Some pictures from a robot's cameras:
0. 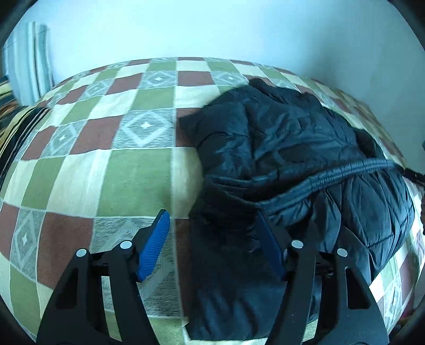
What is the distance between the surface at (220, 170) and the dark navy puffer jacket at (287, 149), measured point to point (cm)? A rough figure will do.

approximately 10cm

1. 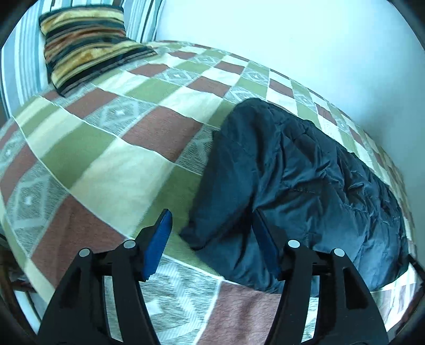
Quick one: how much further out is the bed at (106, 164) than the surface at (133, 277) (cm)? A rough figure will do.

approximately 12cm

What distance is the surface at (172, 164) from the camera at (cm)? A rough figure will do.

approximately 20cm

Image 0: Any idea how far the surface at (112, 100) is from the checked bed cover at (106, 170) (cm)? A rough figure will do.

approximately 22cm

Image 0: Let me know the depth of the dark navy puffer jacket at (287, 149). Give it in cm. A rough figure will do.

approximately 20cm

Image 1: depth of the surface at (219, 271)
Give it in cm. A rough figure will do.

approximately 13cm

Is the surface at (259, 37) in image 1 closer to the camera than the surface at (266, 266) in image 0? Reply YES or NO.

NO

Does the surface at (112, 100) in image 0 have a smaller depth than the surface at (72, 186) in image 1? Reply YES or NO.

NO

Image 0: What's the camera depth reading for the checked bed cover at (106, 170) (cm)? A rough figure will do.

approximately 19cm

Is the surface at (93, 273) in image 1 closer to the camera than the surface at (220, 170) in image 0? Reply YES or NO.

YES

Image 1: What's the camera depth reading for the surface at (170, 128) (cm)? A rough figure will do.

approximately 24cm

